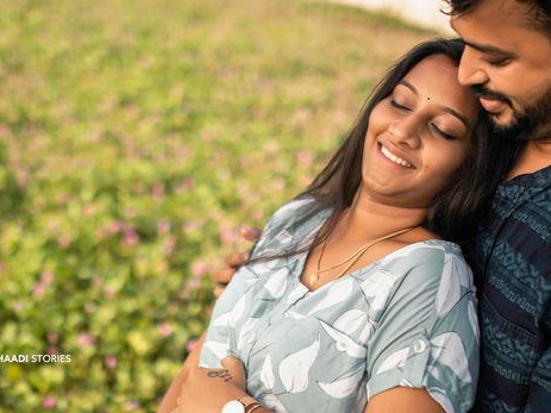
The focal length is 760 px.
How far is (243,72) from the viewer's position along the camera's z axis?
10.3 m

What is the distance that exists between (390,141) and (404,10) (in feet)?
54.3

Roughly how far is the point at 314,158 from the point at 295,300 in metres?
4.92

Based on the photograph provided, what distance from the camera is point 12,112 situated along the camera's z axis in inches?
294

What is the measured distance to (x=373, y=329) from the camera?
1427mm

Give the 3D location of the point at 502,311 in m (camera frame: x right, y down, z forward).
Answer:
(0.40, 0.19, 1.36)

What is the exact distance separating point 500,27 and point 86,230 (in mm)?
3617

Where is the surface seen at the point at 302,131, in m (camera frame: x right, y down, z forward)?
(0.26, -0.72, 7.48)

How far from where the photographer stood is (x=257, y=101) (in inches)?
340

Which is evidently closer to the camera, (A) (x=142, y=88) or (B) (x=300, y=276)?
(B) (x=300, y=276)

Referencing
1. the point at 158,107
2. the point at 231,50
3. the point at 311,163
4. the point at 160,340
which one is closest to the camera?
the point at 160,340

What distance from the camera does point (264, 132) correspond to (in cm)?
726

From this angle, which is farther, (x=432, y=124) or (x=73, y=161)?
(x=73, y=161)

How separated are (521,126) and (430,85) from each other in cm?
28

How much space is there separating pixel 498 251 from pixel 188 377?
695 mm

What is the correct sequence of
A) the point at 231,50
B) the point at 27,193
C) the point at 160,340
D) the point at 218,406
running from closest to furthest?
the point at 218,406 → the point at 160,340 → the point at 27,193 → the point at 231,50

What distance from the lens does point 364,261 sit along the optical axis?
161cm

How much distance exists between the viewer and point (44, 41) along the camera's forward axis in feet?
37.5

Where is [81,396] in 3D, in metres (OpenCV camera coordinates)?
(-0.83, 0.81, 3.18)

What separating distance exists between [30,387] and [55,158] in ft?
10.3

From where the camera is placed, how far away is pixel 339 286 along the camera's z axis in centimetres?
151

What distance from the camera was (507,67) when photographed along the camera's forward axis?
4.54 ft

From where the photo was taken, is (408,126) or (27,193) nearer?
(408,126)
